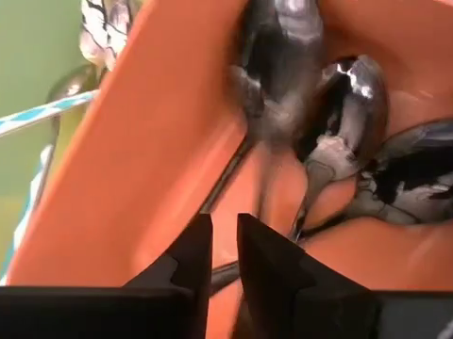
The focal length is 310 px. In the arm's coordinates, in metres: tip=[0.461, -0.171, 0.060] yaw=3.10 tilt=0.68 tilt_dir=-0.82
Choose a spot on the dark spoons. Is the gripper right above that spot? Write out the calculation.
Dark spoons: at (343, 132)
Where the gripper would land: (269, 219)
Error right in the image ≈ 0.037 m
Error up in the image ≈ 0.039 m
Image right, in the arm's axes = (cos(yaw), sin(yaw)) = (cos(3.10), sin(3.10)) = (-0.999, 0.042)
Image up, in the arm's axes = (-sin(yaw), cos(yaw)) = (-0.042, -0.999)
Move = error right · image right + error up · image up = 0.037 · (-0.999, 0.042) + 0.039 · (-0.042, -0.999) = (-0.039, -0.037) m
Target = tip + move = (0.461, -0.171) + (-0.039, -0.037) = (0.422, -0.208) m
Length of the move = √((-0.039)² + (-0.037)²) = 0.054 m
Lined up (within 0.02 m)? 0.054 ≥ 0.02, so no
